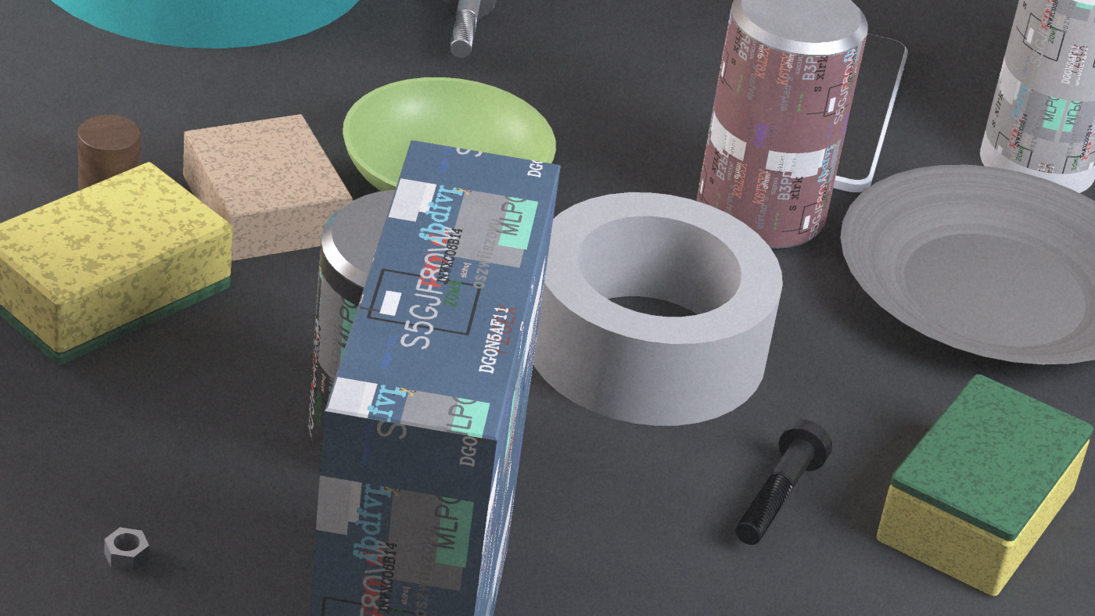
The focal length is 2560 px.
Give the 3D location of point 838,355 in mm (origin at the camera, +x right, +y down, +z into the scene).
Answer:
(138, 22, 1217)

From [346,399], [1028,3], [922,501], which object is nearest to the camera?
[346,399]

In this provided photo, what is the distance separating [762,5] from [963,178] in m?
0.16

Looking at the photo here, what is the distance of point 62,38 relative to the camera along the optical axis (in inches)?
53.39

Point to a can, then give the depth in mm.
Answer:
(782, 114), 1222 mm

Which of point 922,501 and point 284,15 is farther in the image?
point 284,15

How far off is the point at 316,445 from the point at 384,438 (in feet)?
0.92

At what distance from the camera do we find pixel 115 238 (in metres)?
1.17

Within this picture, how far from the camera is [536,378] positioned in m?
1.18

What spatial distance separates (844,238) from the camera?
1254mm

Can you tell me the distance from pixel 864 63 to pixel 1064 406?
0.923 feet

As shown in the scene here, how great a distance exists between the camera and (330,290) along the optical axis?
3.483ft

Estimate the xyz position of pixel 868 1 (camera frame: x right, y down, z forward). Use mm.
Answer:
(185, -177, 1479)

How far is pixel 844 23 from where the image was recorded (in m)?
1.22

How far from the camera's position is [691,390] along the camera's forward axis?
1152mm

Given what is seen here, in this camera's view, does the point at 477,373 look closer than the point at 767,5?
Yes

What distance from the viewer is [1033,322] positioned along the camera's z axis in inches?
49.10

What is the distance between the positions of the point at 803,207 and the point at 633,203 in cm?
9.8

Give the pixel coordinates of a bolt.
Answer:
(466, 23)
